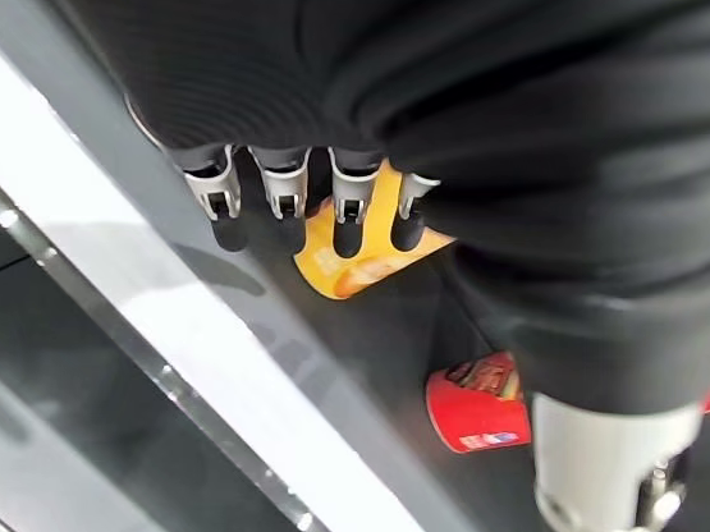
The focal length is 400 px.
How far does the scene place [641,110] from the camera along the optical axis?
0.165 feet

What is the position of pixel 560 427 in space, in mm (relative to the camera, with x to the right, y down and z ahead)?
(41, 32, 79)

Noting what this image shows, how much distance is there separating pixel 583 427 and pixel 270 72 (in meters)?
0.087

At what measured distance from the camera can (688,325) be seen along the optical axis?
0.061 metres

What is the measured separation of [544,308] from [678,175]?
24mm

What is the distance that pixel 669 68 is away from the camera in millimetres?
48

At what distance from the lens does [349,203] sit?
174mm

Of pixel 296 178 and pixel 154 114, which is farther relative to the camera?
pixel 296 178

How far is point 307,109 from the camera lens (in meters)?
0.079

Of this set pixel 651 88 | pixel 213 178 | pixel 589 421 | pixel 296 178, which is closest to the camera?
pixel 651 88

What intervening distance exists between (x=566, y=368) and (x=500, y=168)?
0.120 feet

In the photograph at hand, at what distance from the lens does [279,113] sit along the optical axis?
0.082 metres

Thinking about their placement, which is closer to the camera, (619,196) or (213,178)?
(619,196)

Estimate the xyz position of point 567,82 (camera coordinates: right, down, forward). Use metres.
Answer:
(0.026, -0.022, 0.052)

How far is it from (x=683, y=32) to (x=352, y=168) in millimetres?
115

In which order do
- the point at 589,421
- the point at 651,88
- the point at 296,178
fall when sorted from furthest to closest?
the point at 296,178, the point at 589,421, the point at 651,88

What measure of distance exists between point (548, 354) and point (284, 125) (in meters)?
0.068

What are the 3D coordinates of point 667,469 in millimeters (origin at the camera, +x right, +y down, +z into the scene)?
(64, 42, 81)

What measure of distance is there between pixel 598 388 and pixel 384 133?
0.190ft

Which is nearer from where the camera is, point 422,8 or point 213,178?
point 422,8

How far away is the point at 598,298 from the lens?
0.062 metres

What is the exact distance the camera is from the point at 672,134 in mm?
52

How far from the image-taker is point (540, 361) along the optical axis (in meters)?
0.073
